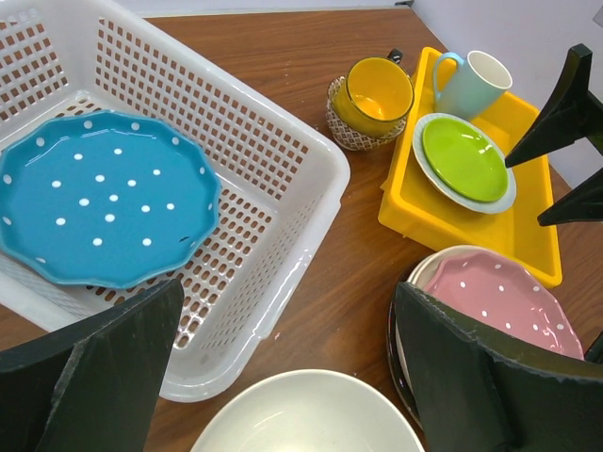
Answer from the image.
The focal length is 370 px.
**Question:** Which way should someone move the pink dotted plate located at (488,287) so it appears centred left-to-right in the photo, with the camera unchanged?
**Answer:** left

**Question:** With the gripper held fixed, is a leftward move what the blue dotted plate located at (109,195) needs to line up with it?
**Answer:** No.

**Question:** Direction in the image for moving the pink dotted plate located at (488,287) to the white plastic bin located at (76,56)? Answer up or down.
**Answer:** up

**Question:** what's the camera-frame offset from the white plastic bin located at (76,56) to the blue dotted plate located at (109,195) (left/right, up/down, forward/back)? Answer in inches. Count right and down and forward as positive.
**Answer:** +2.0, +5.9, -1.1

